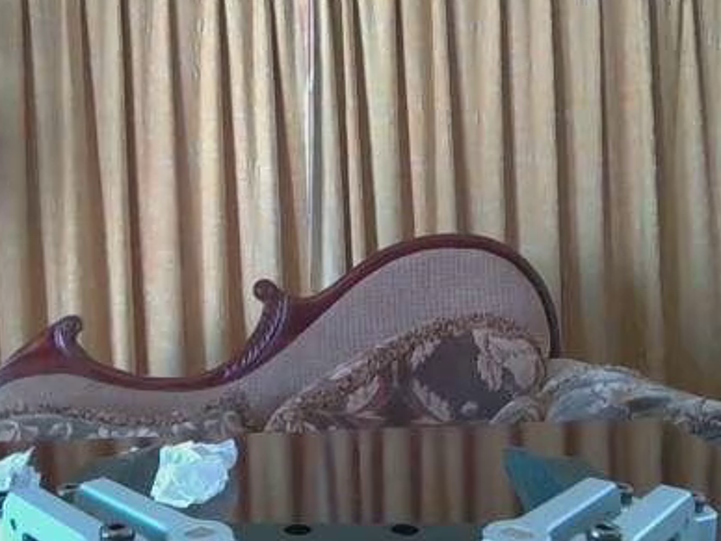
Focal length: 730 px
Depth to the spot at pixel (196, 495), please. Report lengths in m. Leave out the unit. 0.60
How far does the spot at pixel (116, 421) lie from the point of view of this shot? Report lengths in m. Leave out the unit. 1.79
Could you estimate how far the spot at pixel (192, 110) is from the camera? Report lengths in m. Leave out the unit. 2.54
